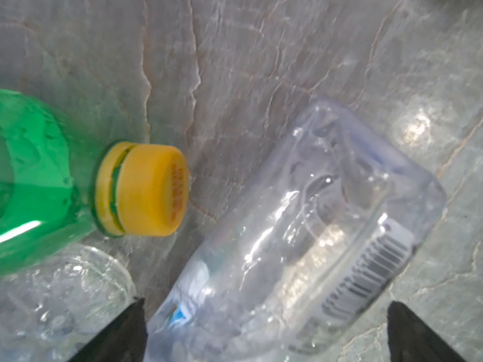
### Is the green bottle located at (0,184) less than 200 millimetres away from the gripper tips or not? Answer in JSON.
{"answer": true}

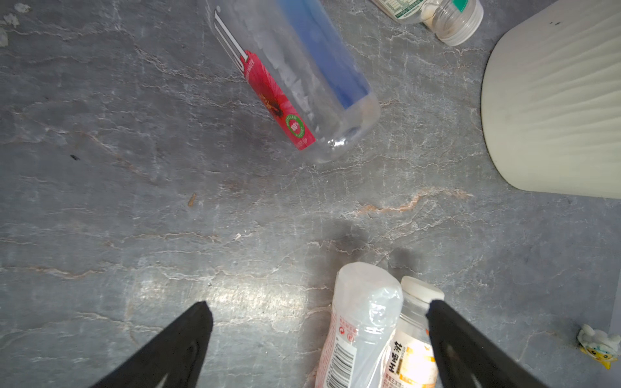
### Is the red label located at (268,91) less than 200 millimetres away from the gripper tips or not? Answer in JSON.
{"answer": true}

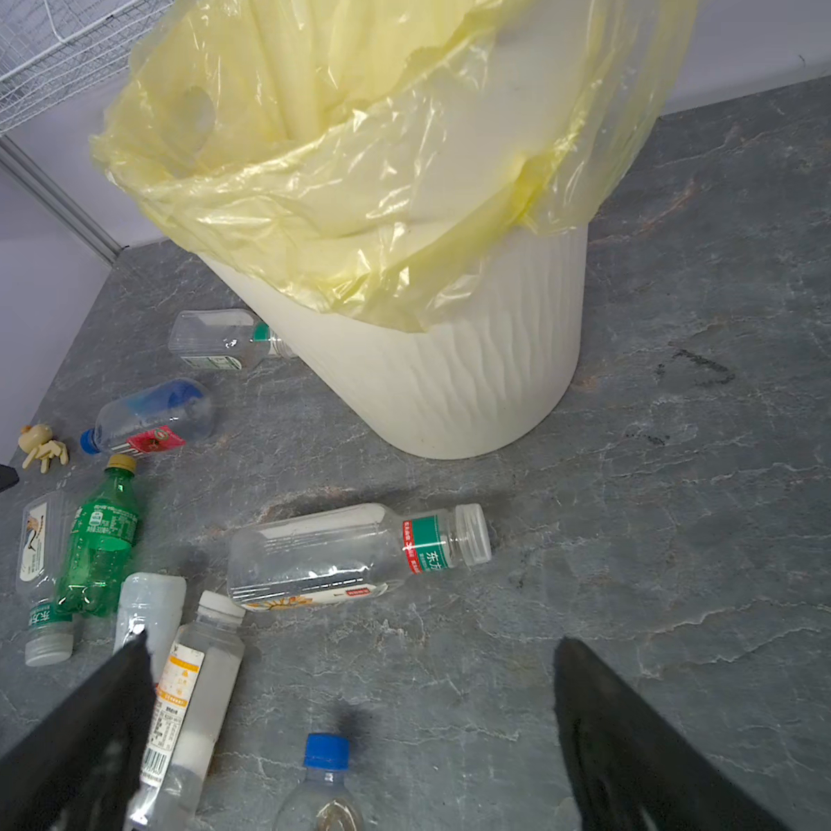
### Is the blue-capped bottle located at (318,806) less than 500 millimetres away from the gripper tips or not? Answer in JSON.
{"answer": true}

